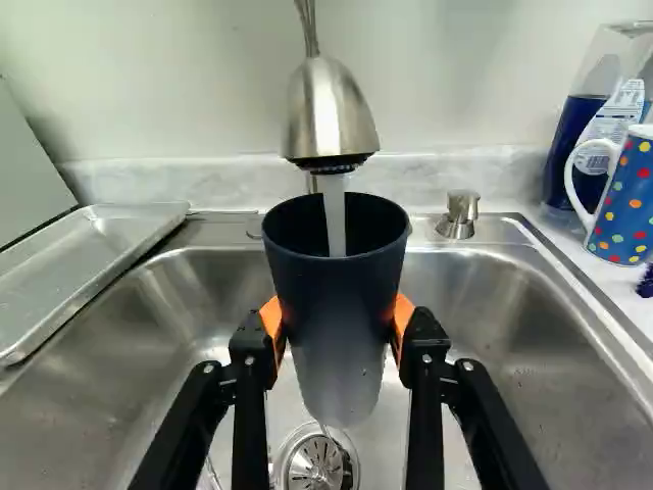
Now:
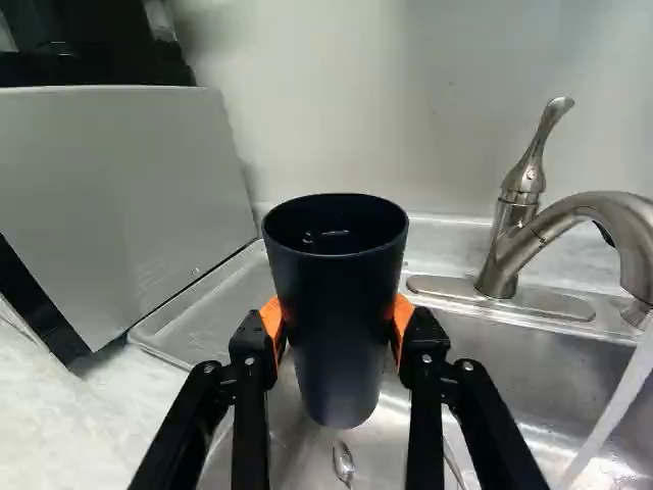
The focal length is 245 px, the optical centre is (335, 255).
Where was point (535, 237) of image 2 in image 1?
hidden
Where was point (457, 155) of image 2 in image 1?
[272, 82]
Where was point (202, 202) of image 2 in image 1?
out of view
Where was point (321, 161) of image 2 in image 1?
[130, 102]
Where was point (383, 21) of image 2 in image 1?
out of view
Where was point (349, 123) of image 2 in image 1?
[144, 48]
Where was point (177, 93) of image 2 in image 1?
out of view
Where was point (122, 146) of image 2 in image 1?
out of view
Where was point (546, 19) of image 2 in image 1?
out of view
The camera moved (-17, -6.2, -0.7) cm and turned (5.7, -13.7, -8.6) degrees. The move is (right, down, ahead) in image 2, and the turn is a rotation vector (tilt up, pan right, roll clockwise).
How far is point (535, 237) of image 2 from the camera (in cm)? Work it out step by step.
Match in image 1: hidden, so can't triangulate
Depth by eye ~ 26.7 cm
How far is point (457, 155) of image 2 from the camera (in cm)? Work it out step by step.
Match in image 1: (272, 82)
Lens distortion: small
Without the rotation = (272, 82) rotated by (-5.7, 13.7, 8.6) degrees = (356, 116)
Disparity in x = 356 - 457 = -101 px
Pixels from centre = 356 - 335 = 21 px
Depth = (focal length * move right - pixels from centre * move ahead) / disparity = (245 * (-17) - 21 * (-0.7)) / (-101) = (-4165 - (-14.7)) / (-101) = -4150.3 / (-101) = 41.1 cm
